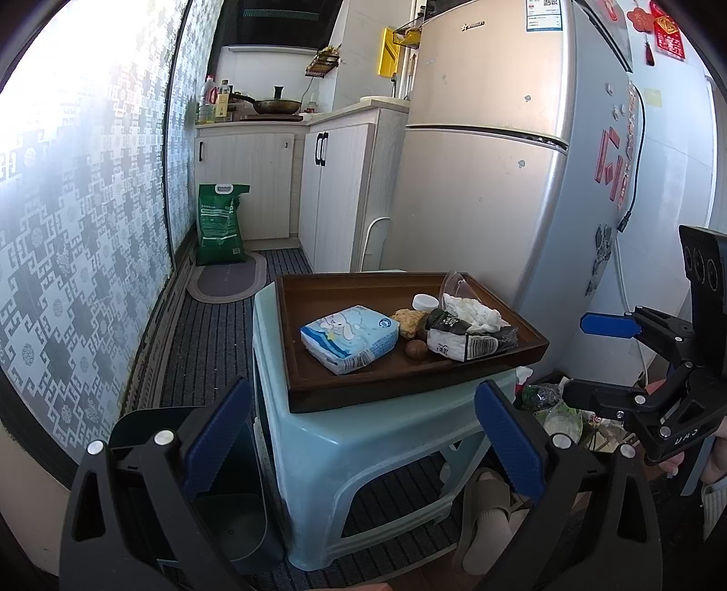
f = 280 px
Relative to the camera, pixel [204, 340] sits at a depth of 0.83 metres.
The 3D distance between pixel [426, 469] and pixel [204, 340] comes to 0.77 metres.
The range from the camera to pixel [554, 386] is 0.51 metres.
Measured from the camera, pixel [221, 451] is 0.08 metres away.
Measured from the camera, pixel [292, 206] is 1.44 metres away.
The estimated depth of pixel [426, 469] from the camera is 0.55 metres.
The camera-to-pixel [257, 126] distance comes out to 1.14 metres.
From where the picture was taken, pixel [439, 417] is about 0.21 metres away.
